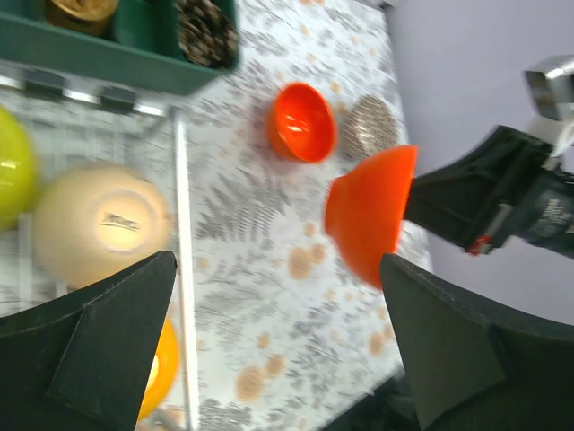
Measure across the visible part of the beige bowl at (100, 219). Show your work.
Physical size ≈ 10.4 cm
Opposite edges: (34, 250), (157, 189)
Size in the image = √((157 - 34)² + (250 - 189)²) = 137 px
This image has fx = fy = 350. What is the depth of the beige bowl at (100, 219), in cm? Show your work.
Depth = focal length · physical size / size in the image = 350 · 10.4 / 137 = 26.6 cm
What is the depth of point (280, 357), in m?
0.466
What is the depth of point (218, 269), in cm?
42.4
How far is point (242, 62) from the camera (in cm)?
48.7
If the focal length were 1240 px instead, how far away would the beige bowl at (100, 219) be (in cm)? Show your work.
Depth = focal length · physical size / size in the image = 1240 · 10.4 / 137 = 94.1 cm
